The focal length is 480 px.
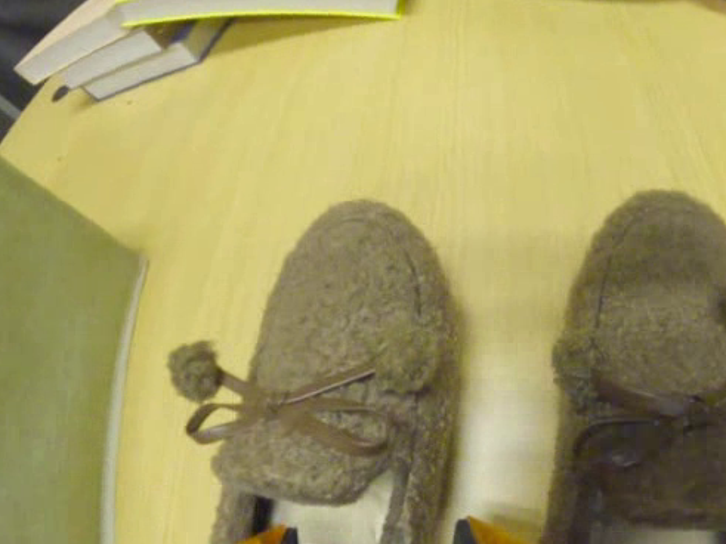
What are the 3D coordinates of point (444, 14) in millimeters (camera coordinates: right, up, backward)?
(66, 255, -353)

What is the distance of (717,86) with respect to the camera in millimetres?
236

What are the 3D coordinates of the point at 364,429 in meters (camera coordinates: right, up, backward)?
(0.000, -0.054, -0.137)

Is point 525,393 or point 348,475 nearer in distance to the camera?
point 348,475

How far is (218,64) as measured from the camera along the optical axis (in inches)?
16.83

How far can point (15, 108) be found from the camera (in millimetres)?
871

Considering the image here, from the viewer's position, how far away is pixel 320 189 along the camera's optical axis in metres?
0.290

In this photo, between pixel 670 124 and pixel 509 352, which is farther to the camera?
pixel 670 124

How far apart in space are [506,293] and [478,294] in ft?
0.043

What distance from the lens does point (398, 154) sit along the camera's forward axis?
0.283 meters

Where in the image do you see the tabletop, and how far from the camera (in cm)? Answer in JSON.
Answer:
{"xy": [500, 110], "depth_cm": 27.7}

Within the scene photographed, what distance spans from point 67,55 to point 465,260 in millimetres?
492

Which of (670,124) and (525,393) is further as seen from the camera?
(670,124)

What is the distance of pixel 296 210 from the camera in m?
0.288

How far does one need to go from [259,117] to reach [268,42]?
13.8cm

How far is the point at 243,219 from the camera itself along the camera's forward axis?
0.300m

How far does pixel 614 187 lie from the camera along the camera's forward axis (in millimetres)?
226

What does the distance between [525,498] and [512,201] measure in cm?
16.4
